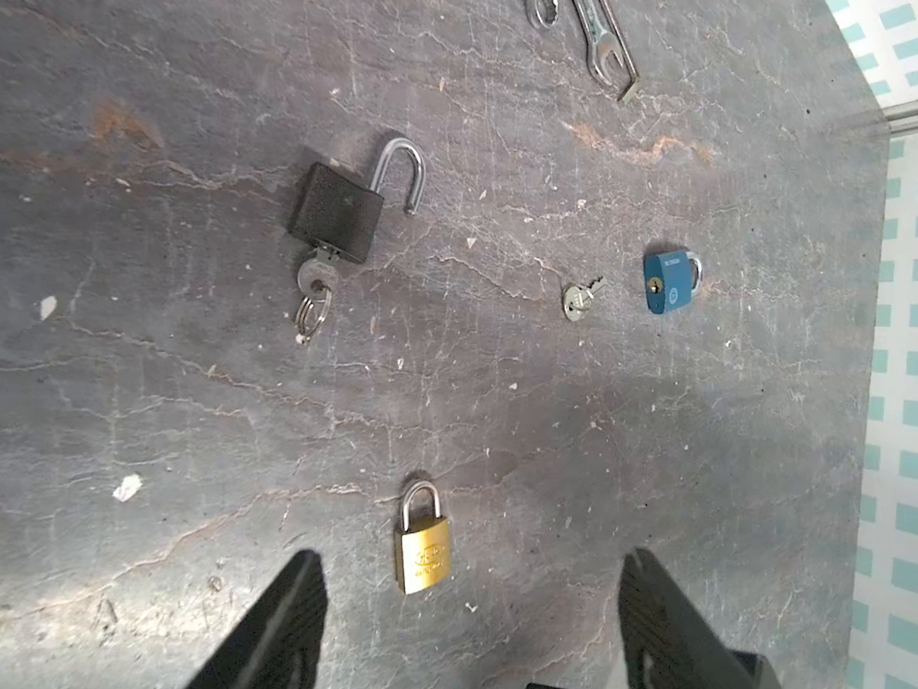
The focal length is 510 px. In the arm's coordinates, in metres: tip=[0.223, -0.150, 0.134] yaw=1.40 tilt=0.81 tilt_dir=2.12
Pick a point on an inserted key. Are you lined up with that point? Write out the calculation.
Inserted key: at (315, 276)
Where the gripper would land if lowered straight down: (256, 444)
Gap right in the image ≈ 0.021 m
Gap up in the image ≈ 0.060 m
Image right, in the arm's axes = (cos(yaw), sin(yaw)) = (cos(1.40), sin(1.40)) = (0.170, 0.985)
Image up, in the arm's axes = (-sin(yaw), cos(yaw)) = (-0.985, 0.170)
Move = gap right × image right + gap up × image up = 0.021 × (0.170, 0.985) + 0.060 × (-0.985, 0.170) = (-0.056, 0.031) m
New position = tip + move = (0.223, -0.150) + (-0.056, 0.031) = (0.167, -0.119) m
Distance to move = √((-0.056)² + 0.031²) = 0.064 m
Lined up (within 0.02 m)? 0.064 ≥ 0.02, so no
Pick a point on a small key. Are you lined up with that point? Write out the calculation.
Small key: at (577, 300)
Where the gripper would land if lowered straight down: (256, 444)
Gap right in the image ≈ 0.182 m
Gap up in the image ≈ 0.052 m
Image right, in the arm's axes = (cos(yaw), sin(yaw)) = (cos(1.40), sin(1.40)) = (0.170, 0.985)
Image up, in the arm's axes = (-sin(yaw), cos(yaw)) = (-0.985, 0.170)
Move = gap right × image right + gap up × image up = 0.182 × (0.170, 0.985) + 0.052 × (-0.985, 0.170) = (-0.020, 0.188) m
New position = tip + move = (0.223, -0.150) + (-0.020, 0.188) = (0.203, 0.038) m
Distance to move = √((-0.020)² + 0.188²) = 0.189 m
Lined up (within 0.02 m)? 0.189 ≥ 0.02, so no
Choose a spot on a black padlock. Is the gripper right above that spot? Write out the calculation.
Black padlock: at (338, 220)
Where the gripper would land if lowered straight down: (256, 444)
Gap right in the image ≈ 0.027 m
Gap up in the image ≈ 0.081 m
Image right, in the arm's axes = (cos(yaw), sin(yaw)) = (cos(1.40), sin(1.40)) = (0.170, 0.985)
Image up, in the arm's axes = (-sin(yaw), cos(yaw)) = (-0.985, 0.170)
Move = gap right × image right + gap up × image up = 0.027 × (0.170, 0.985) + 0.081 × (-0.985, 0.170) = (-0.075, 0.040) m
New position = tip + move = (0.223, -0.150) + (-0.075, 0.040) = (0.148, -0.110) m
Distance to move = √((-0.075)² + 0.040²) = 0.085 m
Lined up (within 0.02 m)? 0.085 ≥ 0.02, so no
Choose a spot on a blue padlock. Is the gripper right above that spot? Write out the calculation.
Blue padlock: at (669, 281)
Where the gripper would land if lowered straight down: (256, 444)
Gap right in the image ≈ 0.258 m
Gap up in the image ≈ 0.064 m
Image right, in the arm's axes = (cos(yaw), sin(yaw)) = (cos(1.40), sin(1.40)) = (0.170, 0.985)
Image up, in the arm's axes = (-sin(yaw), cos(yaw)) = (-0.985, 0.170)
Move = gap right × image right + gap up × image up = 0.258 × (0.170, 0.985) + 0.064 × (-0.985, 0.170) = (-0.019, 0.265) m
New position = tip + move = (0.223, -0.150) + (-0.019, 0.265) = (0.204, 0.115) m
Distance to move = √((-0.019)² + 0.265²) = 0.266 m
Lined up (within 0.02 m)? 0.266 ≥ 0.02, so no
